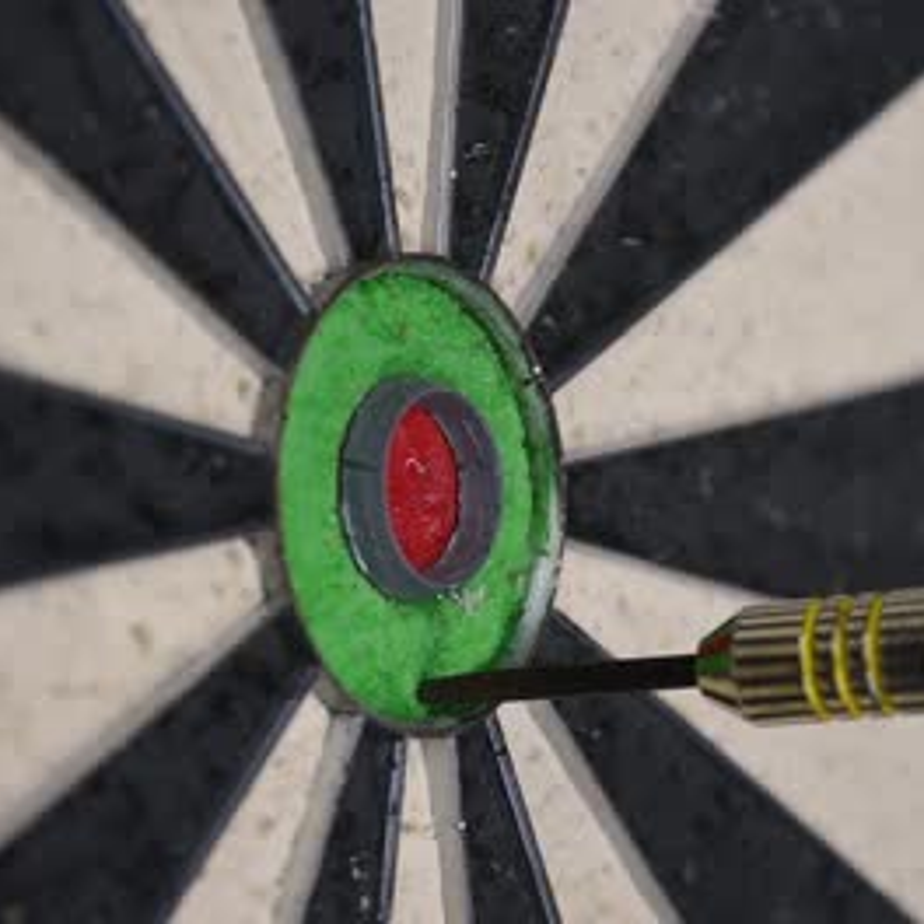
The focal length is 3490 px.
### Whats the length of the green outer bull ring
(in centimetres) Number only.
3.2

### Whats the length of the red bullseye
(in centimetres) Number only.
1.1

### Let's figure out how wide the dart tip is. (in centimetres) Number only.
0.2

### How far into the scene is the red bullseye, counting from the camera in centimetres? Number only.
24.2

